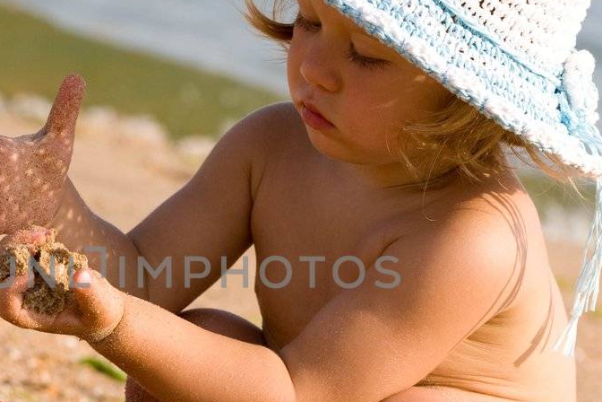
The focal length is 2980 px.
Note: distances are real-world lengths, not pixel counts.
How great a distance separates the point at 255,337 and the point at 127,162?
9.94m

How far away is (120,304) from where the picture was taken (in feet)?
14.0

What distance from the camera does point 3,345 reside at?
833 centimetres

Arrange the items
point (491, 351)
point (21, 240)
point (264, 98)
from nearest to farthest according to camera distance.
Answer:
point (21, 240) < point (491, 351) < point (264, 98)

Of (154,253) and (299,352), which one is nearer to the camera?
(299,352)

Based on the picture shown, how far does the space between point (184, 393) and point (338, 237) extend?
77 centimetres

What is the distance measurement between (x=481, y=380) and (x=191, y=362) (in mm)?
782

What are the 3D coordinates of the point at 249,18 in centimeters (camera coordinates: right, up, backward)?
(-10, 35, -566)

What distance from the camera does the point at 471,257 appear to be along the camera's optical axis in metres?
4.76

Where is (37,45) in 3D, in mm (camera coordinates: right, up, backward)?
(-1871, 1103, -21100)

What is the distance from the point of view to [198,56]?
875 inches

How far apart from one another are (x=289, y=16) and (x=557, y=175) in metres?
1.11

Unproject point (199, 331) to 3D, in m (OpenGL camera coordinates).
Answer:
(-0.15, -0.20, -4.51)

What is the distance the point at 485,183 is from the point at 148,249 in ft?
2.51

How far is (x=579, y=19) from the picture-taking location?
4.96 m

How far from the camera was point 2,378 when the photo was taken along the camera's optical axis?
7.80 m

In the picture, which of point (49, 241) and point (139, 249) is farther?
point (139, 249)

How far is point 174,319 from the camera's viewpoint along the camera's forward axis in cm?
445

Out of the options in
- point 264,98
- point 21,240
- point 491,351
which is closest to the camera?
point 21,240

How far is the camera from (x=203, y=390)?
447 centimetres

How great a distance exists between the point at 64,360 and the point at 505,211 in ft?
11.8

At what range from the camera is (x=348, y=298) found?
474 cm
